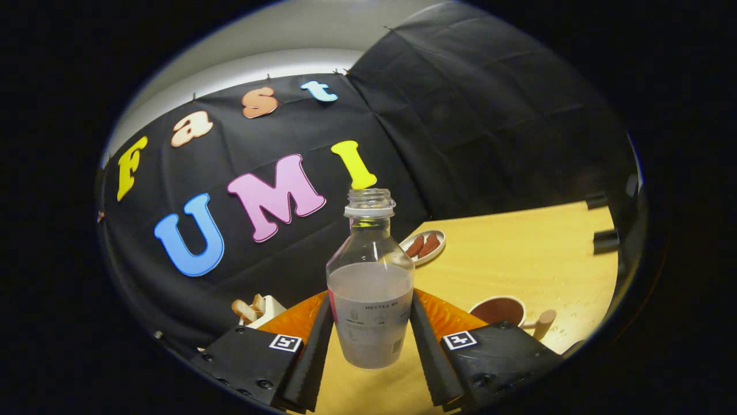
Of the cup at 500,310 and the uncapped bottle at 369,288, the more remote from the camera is the cup.
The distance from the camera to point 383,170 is ninety-nine centimetres.
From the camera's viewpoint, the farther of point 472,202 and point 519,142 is point 472,202.
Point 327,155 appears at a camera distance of eighty-two centimetres.
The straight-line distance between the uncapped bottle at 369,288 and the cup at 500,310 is seventeen centimetres.
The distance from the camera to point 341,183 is eighty-three centimetres.
